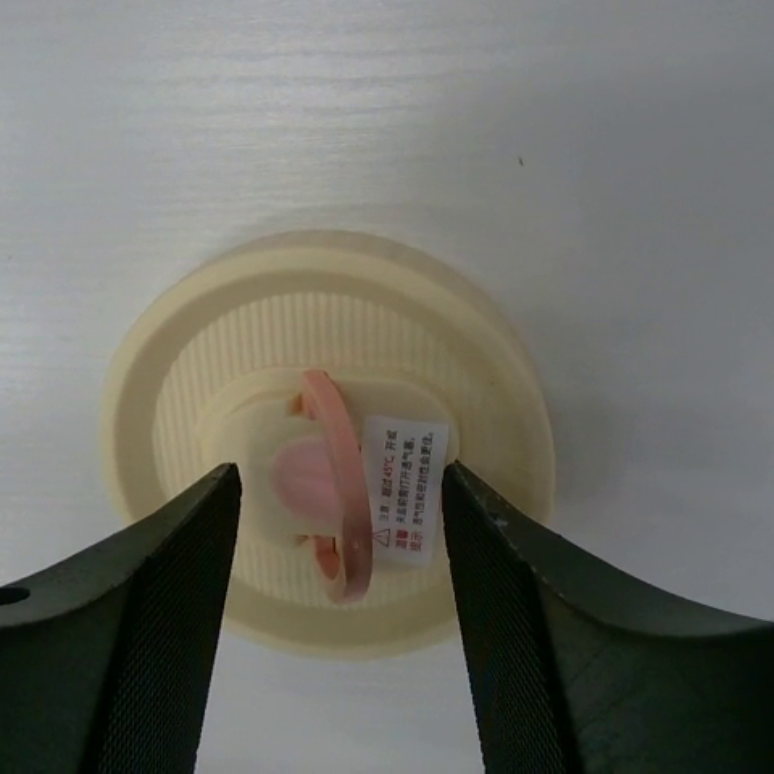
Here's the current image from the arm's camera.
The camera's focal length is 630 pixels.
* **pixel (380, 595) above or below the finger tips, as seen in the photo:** below
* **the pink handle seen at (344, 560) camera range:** 15 cm
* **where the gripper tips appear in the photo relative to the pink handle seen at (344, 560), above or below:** above
